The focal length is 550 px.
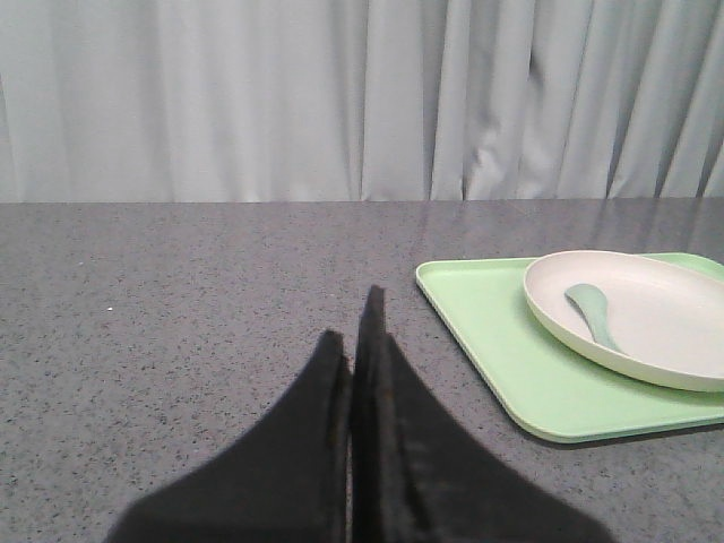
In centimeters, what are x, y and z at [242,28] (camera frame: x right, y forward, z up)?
(-14.8, 68.5, 26.7)

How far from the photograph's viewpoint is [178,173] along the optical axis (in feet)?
2.425

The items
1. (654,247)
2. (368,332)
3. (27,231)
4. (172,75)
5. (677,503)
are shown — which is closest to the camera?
(368,332)

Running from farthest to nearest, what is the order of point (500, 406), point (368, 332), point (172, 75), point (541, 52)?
point (541, 52), point (172, 75), point (500, 406), point (368, 332)

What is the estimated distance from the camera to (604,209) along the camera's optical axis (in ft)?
2.836

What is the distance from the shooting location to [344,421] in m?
0.098

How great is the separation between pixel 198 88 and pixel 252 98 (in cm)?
6.8

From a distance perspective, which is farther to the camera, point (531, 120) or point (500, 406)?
point (531, 120)

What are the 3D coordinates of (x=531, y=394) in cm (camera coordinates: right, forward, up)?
(12.7, 42.1, -11.2)

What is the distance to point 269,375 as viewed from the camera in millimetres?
421

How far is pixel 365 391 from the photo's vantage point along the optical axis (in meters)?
0.105

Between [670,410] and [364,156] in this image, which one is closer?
[670,410]

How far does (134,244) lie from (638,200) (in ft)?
2.542

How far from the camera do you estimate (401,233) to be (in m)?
0.707

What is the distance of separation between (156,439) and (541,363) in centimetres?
29.7

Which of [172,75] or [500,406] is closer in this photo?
[500,406]

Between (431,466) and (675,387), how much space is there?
42.7 centimetres

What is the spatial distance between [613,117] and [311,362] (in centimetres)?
89.6

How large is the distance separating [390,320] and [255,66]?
1.290 ft

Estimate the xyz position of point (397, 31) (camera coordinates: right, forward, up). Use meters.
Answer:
(0.045, 0.720, 0.278)

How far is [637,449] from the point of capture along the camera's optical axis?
37.9 cm

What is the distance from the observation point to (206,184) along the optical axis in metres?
0.756

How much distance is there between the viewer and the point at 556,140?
2.811 feet
